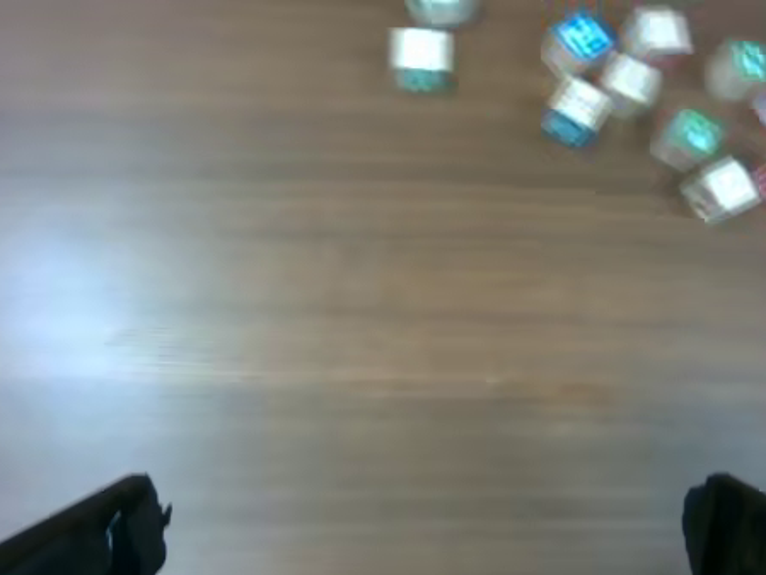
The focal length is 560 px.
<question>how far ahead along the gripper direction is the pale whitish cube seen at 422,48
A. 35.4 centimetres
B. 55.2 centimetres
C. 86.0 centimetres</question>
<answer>A. 35.4 centimetres</answer>
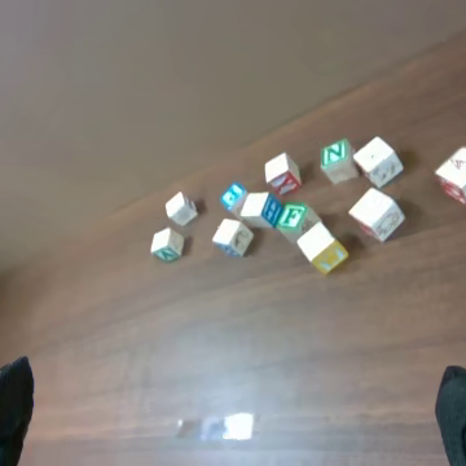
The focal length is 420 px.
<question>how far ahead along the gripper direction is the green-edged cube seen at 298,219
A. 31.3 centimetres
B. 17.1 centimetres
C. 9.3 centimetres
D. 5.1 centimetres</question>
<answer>A. 31.3 centimetres</answer>
